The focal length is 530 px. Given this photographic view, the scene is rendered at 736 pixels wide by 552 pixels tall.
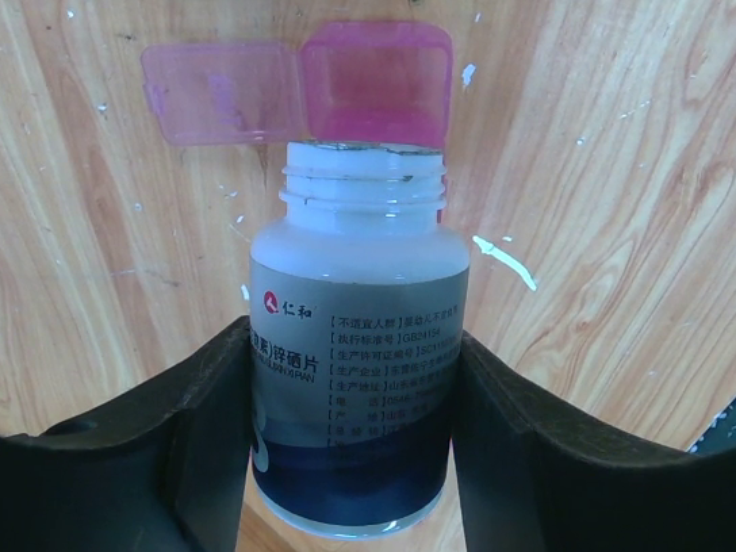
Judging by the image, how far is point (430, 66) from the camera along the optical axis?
0.14 m

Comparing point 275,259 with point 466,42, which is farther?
point 466,42

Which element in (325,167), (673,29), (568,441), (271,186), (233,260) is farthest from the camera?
(233,260)

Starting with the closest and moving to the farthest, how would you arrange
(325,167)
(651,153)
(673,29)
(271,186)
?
(325,167)
(673,29)
(651,153)
(271,186)

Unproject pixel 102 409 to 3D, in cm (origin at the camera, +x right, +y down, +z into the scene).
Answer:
(-4.1, 2.0, 8.0)

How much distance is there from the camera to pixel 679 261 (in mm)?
184

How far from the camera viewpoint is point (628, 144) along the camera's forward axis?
0.16 m

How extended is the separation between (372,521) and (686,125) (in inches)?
5.45

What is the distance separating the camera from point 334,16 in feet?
0.48

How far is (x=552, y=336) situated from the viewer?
0.21m

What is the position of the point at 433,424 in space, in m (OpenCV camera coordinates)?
(0.014, 0.032, 0.116)

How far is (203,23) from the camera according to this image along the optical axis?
5.93 inches

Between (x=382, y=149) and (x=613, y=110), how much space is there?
88 mm

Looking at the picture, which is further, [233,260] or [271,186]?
[233,260]

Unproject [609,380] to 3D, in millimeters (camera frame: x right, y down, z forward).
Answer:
(104, 45, 229)

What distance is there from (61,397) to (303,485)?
24.6cm

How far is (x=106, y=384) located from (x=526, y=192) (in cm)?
23.9

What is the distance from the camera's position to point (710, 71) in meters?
0.14

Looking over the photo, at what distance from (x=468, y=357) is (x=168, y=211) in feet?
0.44

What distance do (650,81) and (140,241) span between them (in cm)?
18.7

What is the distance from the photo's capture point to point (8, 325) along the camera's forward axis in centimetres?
26.0

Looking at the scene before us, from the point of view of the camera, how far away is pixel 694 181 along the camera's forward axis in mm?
164
